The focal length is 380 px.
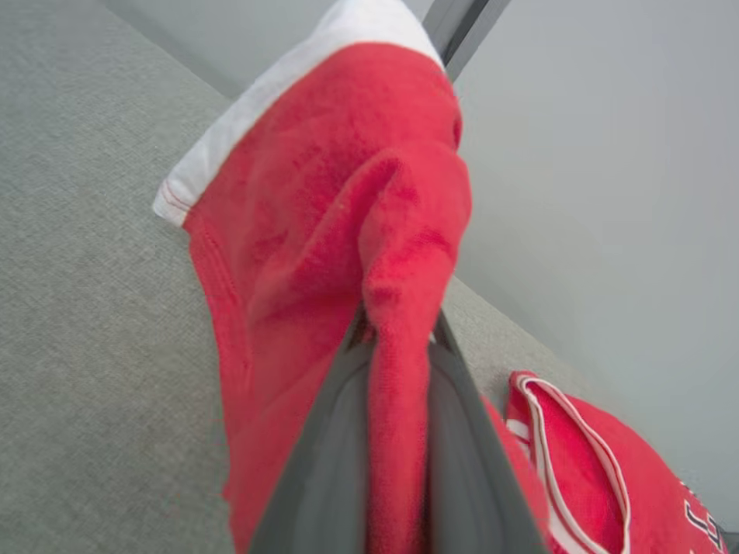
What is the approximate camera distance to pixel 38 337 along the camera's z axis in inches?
6.92

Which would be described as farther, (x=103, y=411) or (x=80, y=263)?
(x=80, y=263)

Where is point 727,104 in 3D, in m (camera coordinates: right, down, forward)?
(0.351, -0.170, 0.333)

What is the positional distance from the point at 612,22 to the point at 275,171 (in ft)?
1.314

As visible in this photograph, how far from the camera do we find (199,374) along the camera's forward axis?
197 mm

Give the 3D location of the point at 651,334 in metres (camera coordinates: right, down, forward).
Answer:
(0.427, 0.088, 0.541)

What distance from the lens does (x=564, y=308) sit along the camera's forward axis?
554 millimetres

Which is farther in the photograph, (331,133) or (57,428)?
(57,428)

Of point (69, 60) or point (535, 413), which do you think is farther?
point (69, 60)

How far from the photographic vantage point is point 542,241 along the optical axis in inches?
19.87

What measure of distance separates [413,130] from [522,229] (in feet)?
1.493

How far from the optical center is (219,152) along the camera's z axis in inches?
5.92

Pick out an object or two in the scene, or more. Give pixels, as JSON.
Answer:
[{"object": "cloth", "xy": [326, 192]}]

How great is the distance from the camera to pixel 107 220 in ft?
0.702

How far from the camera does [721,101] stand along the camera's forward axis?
335 mm

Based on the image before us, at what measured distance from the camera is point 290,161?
115 millimetres

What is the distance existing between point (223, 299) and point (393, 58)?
0.485ft

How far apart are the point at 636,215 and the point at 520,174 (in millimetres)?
153
